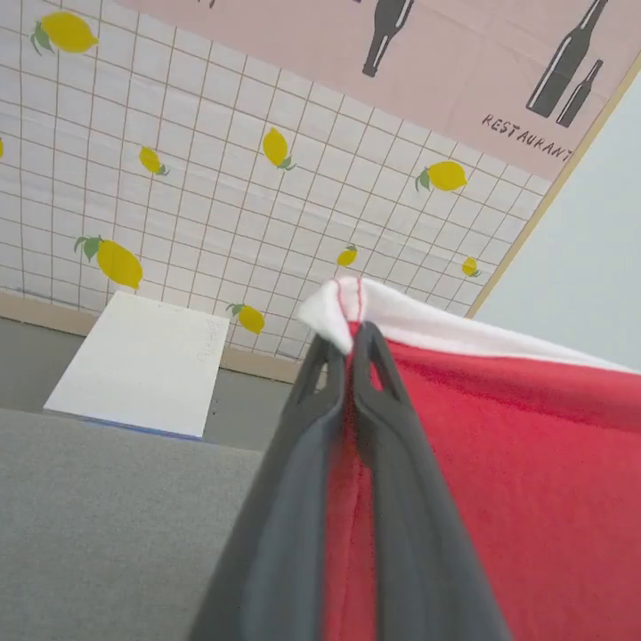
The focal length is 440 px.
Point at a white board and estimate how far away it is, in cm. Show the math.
Pixel: (138, 381)
Opposite edges: (79, 349), (215, 381)
Apparent span = sqrt((215 - 79)**2 + (381 - 349)**2) = 140 px
Actual span ~ 22.0 cm
Depth = focal length * actual span / apparent span = 440 * 22.0 / 140 = 69.1 cm
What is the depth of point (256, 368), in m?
0.958
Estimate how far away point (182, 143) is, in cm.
67.4
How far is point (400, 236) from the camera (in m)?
0.789
